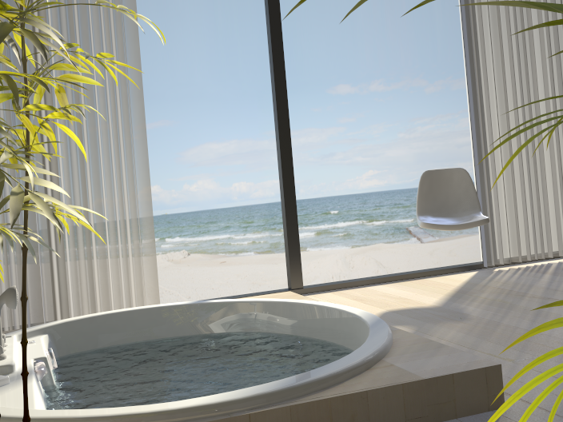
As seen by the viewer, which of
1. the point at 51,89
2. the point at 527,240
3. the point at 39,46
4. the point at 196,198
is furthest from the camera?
the point at 196,198

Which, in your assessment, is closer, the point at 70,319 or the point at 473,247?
the point at 70,319

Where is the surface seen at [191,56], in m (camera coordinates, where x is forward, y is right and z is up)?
(14.29, -1.84, 3.17)

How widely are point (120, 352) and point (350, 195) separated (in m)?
12.1

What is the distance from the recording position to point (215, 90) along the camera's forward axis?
1442 centimetres

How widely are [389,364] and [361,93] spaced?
516 inches

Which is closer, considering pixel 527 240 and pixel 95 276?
pixel 95 276

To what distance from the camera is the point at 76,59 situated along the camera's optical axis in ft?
4.50

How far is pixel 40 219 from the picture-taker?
3.60 metres

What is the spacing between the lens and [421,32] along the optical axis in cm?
1483

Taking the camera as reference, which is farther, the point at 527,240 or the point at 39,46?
the point at 527,240

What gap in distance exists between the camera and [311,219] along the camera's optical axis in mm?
14853

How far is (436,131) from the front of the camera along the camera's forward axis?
14940mm

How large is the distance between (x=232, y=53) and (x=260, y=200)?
3.09m

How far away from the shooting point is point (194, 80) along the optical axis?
47.0 ft

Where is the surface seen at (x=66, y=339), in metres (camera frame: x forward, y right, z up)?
(3.07, -0.93, -0.55)

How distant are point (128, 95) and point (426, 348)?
2.16 meters

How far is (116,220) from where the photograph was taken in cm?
370

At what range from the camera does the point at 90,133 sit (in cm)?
368

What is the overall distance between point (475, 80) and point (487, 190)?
2.30ft

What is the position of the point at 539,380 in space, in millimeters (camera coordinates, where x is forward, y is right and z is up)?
(647, 228, -150)

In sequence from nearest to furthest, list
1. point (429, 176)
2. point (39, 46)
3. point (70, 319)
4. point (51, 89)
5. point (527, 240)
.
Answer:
1. point (39, 46)
2. point (70, 319)
3. point (51, 89)
4. point (429, 176)
5. point (527, 240)

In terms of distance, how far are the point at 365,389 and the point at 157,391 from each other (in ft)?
2.70
